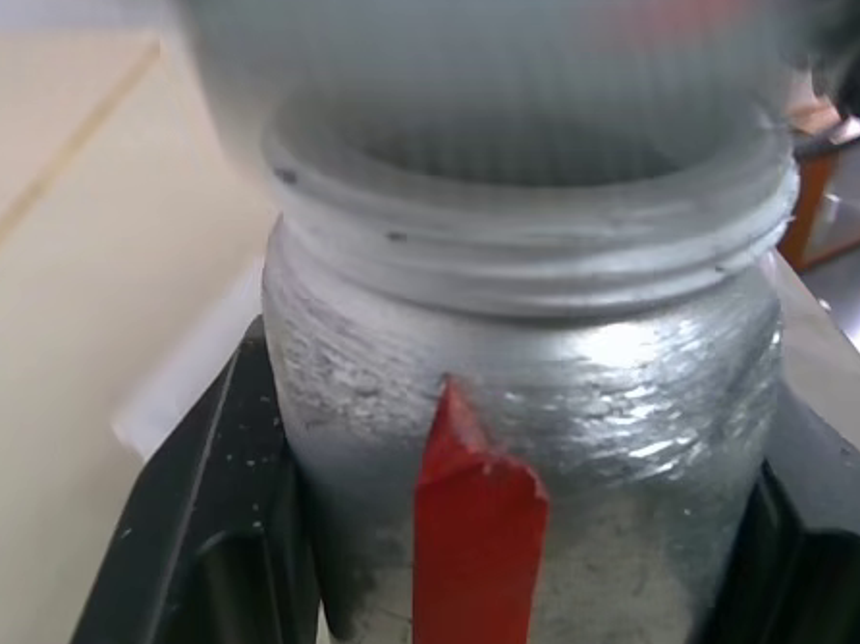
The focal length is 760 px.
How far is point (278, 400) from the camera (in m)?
0.065
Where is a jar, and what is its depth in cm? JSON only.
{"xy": [459, 286], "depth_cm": 5.2}
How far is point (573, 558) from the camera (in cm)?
5.8
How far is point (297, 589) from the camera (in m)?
0.064
